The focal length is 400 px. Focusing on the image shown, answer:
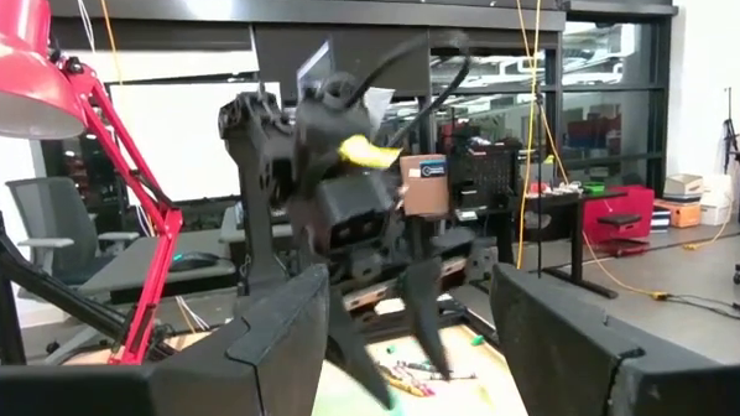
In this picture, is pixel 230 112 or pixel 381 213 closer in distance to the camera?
pixel 381 213

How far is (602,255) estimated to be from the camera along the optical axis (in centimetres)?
366.7

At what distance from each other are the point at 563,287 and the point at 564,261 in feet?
1.449

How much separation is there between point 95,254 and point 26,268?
2.451 metres

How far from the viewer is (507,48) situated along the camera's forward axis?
396.3 cm

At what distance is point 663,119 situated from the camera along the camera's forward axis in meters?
4.690

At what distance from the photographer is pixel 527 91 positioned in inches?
159.45

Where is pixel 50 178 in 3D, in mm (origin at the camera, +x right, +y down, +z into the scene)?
(-1965, -179, 2486)

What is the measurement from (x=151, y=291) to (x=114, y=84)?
3074mm

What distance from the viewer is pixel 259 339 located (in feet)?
0.211

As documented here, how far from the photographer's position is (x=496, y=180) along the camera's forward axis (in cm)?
243.4

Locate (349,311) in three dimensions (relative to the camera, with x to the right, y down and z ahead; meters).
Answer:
(-0.015, 0.075, 0.291)

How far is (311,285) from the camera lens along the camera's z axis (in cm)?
8.9

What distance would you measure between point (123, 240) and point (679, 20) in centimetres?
597.5

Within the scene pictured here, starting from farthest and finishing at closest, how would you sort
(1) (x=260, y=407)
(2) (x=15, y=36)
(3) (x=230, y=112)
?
(3) (x=230, y=112), (2) (x=15, y=36), (1) (x=260, y=407)

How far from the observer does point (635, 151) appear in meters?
4.794

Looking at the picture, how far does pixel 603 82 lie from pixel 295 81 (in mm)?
3530

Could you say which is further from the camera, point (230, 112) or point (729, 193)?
point (729, 193)

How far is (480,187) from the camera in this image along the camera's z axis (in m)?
2.403

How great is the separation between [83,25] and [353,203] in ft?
11.805

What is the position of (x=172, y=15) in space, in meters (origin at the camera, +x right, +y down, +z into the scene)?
(-1.487, -1.450, 3.044)

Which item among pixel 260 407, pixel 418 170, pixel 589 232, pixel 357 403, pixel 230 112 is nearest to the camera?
pixel 260 407
